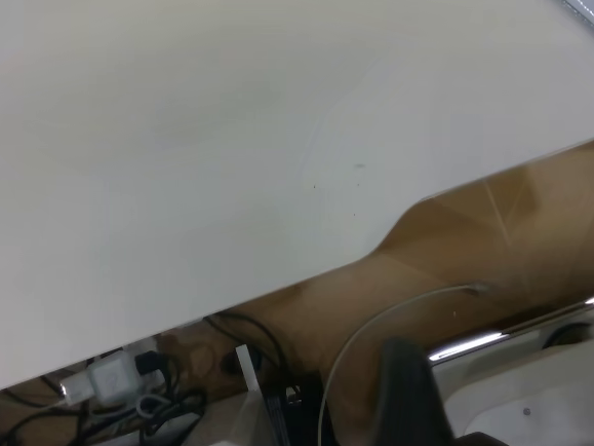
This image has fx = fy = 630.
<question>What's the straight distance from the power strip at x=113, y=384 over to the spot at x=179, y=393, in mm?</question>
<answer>133</answer>
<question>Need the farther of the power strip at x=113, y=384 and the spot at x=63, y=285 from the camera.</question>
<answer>power strip at x=113, y=384</answer>
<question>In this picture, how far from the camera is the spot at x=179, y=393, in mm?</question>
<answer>1066</answer>
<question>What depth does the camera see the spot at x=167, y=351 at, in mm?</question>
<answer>1080</answer>
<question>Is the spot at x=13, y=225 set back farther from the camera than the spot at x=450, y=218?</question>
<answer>No.</answer>
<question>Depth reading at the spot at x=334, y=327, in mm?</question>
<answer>1195</answer>
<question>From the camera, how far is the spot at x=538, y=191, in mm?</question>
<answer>1248</answer>
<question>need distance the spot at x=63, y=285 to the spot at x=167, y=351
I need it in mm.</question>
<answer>682</answer>
